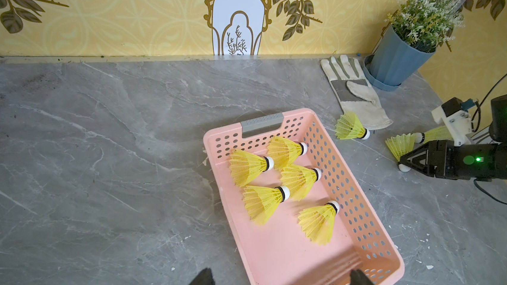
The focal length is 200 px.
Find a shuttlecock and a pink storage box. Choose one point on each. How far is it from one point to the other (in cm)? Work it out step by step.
Shuttlecock: at (247, 166), depth: about 33.8 cm
Pink storage box: at (297, 272), depth: about 32.9 cm
Gap across the image: about 18.4 cm
Depth gap = 33.8 - 32.9 = 0.9 cm
Total distance = sqrt(gap across the image^2 + depth gap^2) = sqrt(18.4^2 + 0.9^2) = 18.4 cm
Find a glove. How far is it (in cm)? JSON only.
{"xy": [357, 96], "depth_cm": 55.8}
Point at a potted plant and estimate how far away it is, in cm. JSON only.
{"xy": [424, 20], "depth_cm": 47.3}
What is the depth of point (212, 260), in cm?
30.9
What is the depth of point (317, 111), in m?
0.504
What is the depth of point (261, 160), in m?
0.365
